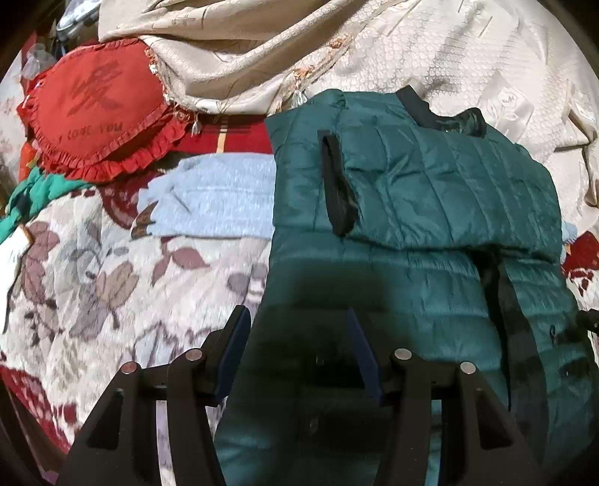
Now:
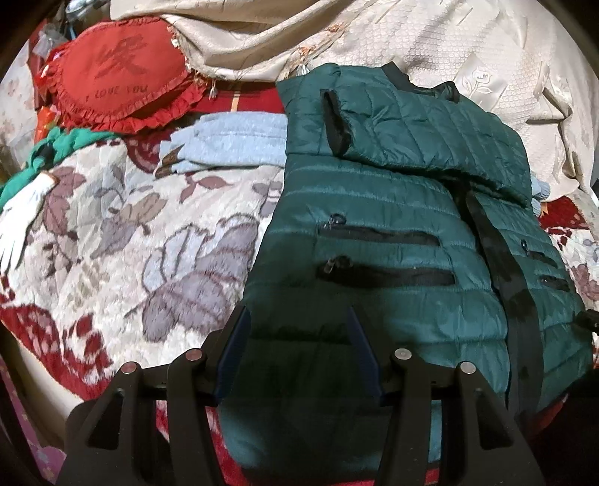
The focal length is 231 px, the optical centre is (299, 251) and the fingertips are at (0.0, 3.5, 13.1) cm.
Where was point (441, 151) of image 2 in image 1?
[474, 220]
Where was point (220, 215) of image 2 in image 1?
[190, 319]
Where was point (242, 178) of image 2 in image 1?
[221, 255]
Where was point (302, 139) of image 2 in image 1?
[294, 206]
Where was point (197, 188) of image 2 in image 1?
[171, 266]
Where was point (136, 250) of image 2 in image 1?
[108, 346]
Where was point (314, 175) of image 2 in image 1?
[307, 267]
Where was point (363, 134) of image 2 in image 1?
[374, 204]
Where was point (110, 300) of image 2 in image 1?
[89, 397]
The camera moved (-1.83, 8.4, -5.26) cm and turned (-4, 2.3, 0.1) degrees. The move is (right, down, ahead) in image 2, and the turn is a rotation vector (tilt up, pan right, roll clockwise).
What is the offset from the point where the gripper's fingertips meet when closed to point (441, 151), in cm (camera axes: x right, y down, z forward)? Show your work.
Same point in image 1: (474, 220)
Lens distortion: too large to triangulate
Depth by eye ~ 23.2 cm
Right of the camera ~ 18.0 cm
Down from the camera ~ -12.7 cm
Offset = (right, down, depth) - fingertips = (18.0, -12.7, 23.2) - (0.0, 3.5, 13.1) = (18.0, -16.2, 10.1) cm
Between the fingers? no
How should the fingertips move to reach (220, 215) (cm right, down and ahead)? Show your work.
Same point in image 1: (190, 319)
Lens distortion: too large to triangulate
Depth by eye ~ 22.6 cm
Right of the camera ~ -8.1 cm
Down from the camera ~ -3.7 cm
Offset = (right, down, depth) - fingertips = (-8.1, -3.7, 22.6) - (0.0, 3.5, 13.1) = (-8.1, -7.2, 9.5) cm
Between the fingers? no
